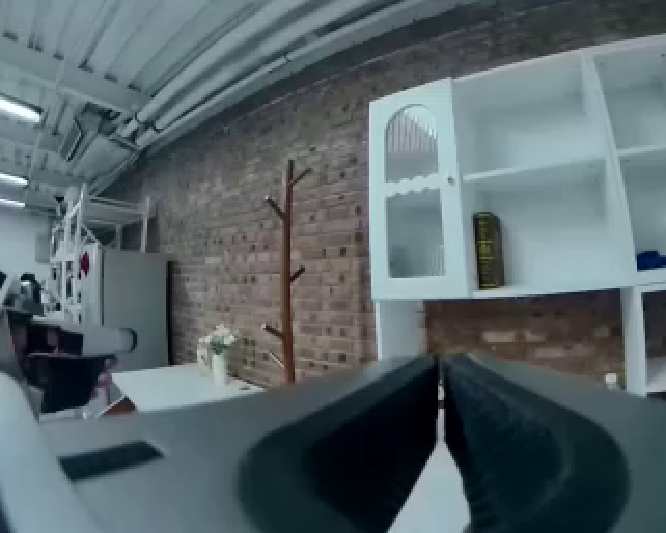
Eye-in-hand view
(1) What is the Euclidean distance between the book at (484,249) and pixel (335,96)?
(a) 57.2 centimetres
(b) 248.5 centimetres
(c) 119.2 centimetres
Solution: c
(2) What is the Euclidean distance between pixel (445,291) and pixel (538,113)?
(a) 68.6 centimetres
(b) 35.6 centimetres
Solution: a
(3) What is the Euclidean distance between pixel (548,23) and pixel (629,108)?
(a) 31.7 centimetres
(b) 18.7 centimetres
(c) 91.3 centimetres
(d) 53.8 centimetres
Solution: d
